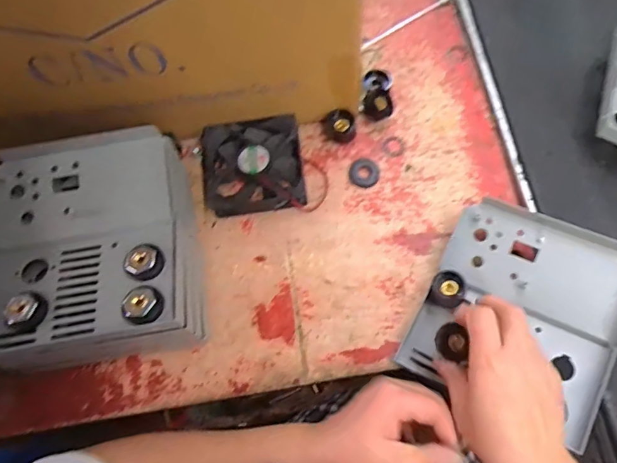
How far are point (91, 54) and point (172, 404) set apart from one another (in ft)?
0.977

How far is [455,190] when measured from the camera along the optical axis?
0.467m

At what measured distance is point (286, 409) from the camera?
443 mm

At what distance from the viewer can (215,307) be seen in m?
0.455

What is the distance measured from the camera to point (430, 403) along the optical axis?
33.0cm

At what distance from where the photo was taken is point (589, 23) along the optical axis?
0.529 meters

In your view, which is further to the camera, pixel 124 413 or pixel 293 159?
pixel 293 159

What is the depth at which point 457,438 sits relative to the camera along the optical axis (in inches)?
13.00

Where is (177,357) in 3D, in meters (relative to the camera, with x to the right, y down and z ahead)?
(-0.117, 0.115, 0.441)

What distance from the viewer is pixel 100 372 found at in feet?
1.466

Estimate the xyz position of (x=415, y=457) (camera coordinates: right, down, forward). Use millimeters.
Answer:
(75, 157, 320)

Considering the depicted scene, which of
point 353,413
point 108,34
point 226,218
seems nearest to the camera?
point 353,413

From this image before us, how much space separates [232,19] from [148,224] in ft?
0.589

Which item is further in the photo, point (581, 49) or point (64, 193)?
point (581, 49)

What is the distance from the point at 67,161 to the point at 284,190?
0.189 m

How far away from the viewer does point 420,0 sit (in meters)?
0.562

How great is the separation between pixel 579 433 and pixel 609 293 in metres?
0.118

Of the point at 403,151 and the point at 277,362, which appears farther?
the point at 403,151

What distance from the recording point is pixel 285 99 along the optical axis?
0.471 meters

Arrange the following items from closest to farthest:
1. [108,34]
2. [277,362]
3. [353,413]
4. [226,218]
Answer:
[353,413] → [108,34] → [277,362] → [226,218]

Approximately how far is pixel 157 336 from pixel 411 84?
364 millimetres

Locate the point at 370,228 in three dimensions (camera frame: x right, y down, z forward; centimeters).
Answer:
(6.1, -0.2, 46.3)

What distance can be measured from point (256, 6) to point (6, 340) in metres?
0.325
